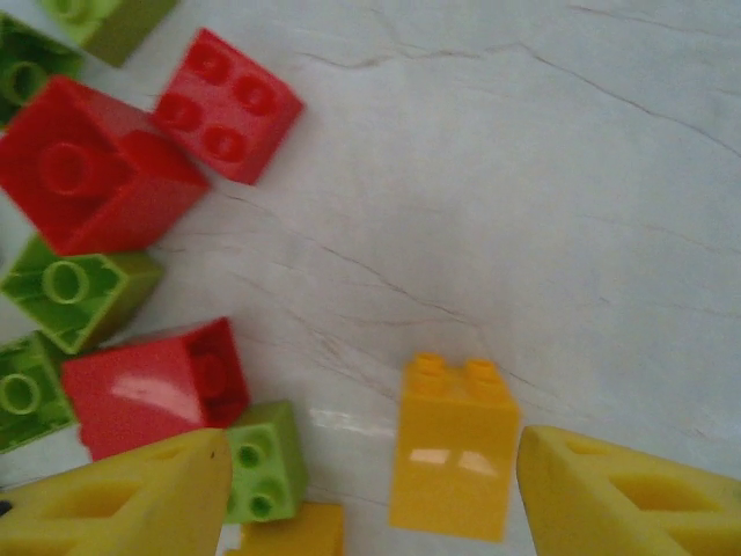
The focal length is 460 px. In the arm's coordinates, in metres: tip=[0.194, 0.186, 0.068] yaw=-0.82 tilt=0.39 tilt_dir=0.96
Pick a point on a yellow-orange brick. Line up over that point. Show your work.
Yellow-orange brick: at (452, 446)
Going straight down, the gripper lands at: (386, 371)
Offset right in the picture ≈ 0.019 m
Offset up in the picture ≈ -0.011 m
Picture right, in the arm's axes = (cos(yaw), sin(yaw)) = (cos(-0.82), sin(-0.82)) = (0.682, -0.731)
Picture up, in the arm's axes = (-sin(yaw), cos(yaw)) = (0.731, 0.682)
Move = offset right × picture right + offset up × picture up = 0.019 × (0.682, -0.731) + (-0.011) × (0.731, 0.682) = (0.005, -0.021) m
Goal = tip + move = (0.194, 0.186) + (0.005, -0.021) = (0.199, 0.165) m
Distance to move = √(0.005² + (-0.021)²) = 0.022 m
Lined up to begin with (within 0.02 m)? 0.022 ≥ 0.02, so no
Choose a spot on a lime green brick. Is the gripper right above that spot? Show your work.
Lime green brick: at (264, 469)
Going straight down, the gripper lands at: (386, 371)
Offset right in the picture ≈ -0.037 m
Offset up in the picture ≈ -0.027 m
Picture right, in the arm's axes = (cos(yaw), sin(yaw)) = (cos(-0.82), sin(-0.82)) = (0.682, -0.731)
Picture up, in the arm's axes = (-sin(yaw), cos(yaw)) = (0.731, 0.682)
Move = offset right × picture right + offset up × picture up = -0.037 × (0.682, -0.731) + (-0.027) × (0.731, 0.682) = (-0.045, 0.009) m
Goal = tip + move = (0.194, 0.186) + (-0.045, 0.009) = (0.149, 0.195) m
Distance to move = √((-0.045)² + 0.009²) = 0.046 m
Lined up (within 0.02 m)? 0.046 ≥ 0.02, so no
